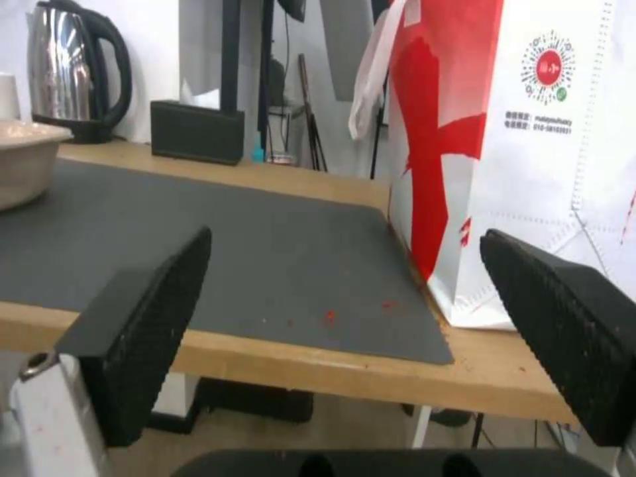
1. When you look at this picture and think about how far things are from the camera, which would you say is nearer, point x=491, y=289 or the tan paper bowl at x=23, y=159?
Point x=491, y=289.
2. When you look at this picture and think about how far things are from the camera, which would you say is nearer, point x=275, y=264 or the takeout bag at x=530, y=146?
The takeout bag at x=530, y=146.
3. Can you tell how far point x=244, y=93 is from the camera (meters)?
1.197 m.
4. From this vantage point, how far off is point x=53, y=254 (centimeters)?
32.8 cm.
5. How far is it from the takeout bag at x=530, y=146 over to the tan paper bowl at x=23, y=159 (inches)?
21.6 in.
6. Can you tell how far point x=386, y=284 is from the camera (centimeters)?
37.4 cm.
